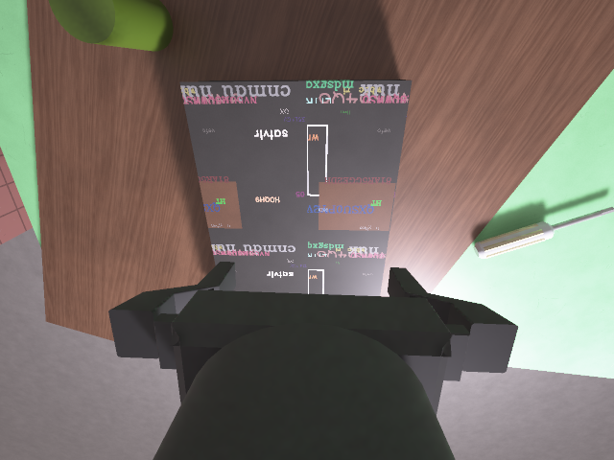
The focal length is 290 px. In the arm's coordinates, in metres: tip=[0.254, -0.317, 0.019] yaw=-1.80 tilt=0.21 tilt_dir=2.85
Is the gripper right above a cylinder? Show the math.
Cylinder: pixel (116, 22)
Where the gripper would land: (315, 210)
Gap right in the image: about -0.111 m
Gap up in the image: about 0.122 m
Image right, in the arm's axes = (cos(yaw), sin(yaw)) = (cos(-1.80), sin(-1.80)) = (-0.227, -0.974)
Image up, in the arm's axes = (-sin(yaw), cos(yaw)) = (0.974, -0.227)
Move = gap right * image right + gap up * image up = -0.111 * (-0.227, -0.974) + 0.122 * (0.974, -0.227) = (0.144, 0.080) m
Target = tip + move = (0.254, -0.317) + (0.144, 0.080) = (0.398, -0.237) m
Length of the move = sqrt(0.144^2 + 0.080^2) = 0.165 m
Lined up (within 0.02 m)? 0.165 >= 0.02, so no
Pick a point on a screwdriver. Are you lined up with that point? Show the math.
Screwdriver: pixel (528, 236)
Where the gripper would land: (315, 210)
Gap right in the image: about 0.194 m
Gap up in the image: about -0.027 m
Image right, in the arm's axes = (cos(yaw), sin(yaw)) = (cos(-1.80), sin(-1.80)) = (-0.227, -0.974)
Image up, in the arm's axes = (-sin(yaw), cos(yaw)) = (0.974, -0.227)
Move = gap right * image right + gap up * image up = 0.194 * (-0.227, -0.974) + (-0.027) * (0.974, -0.227) = (-0.070, -0.183) m
Target = tip + move = (0.254, -0.317) + (-0.070, -0.183) = (0.184, -0.500) m
Length of the move = sqrt((-0.070)^2 + (-0.183)^2) = 0.196 m
Lined up (within 0.02 m)? 0.196 >= 0.02, so no
